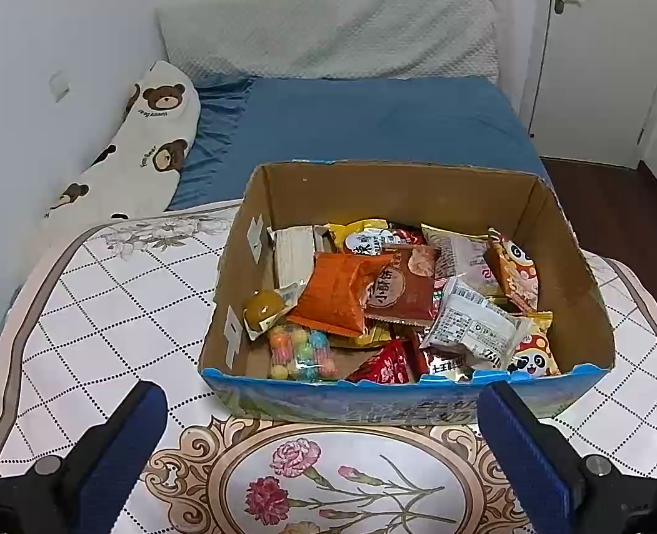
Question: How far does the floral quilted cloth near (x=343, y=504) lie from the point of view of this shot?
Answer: 29.1 cm

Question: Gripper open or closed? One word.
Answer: Open

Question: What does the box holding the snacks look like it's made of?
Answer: It looks like it's made of cardboard.

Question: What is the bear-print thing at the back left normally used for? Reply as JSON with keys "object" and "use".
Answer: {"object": "pillow", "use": "resting your head on in bed"}

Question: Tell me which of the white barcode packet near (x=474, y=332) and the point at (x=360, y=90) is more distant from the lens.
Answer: the point at (x=360, y=90)

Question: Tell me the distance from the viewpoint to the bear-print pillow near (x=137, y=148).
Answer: 114.4 cm

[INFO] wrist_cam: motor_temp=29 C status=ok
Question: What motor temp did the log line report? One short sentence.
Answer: The log reported a motor temp of 29 C.

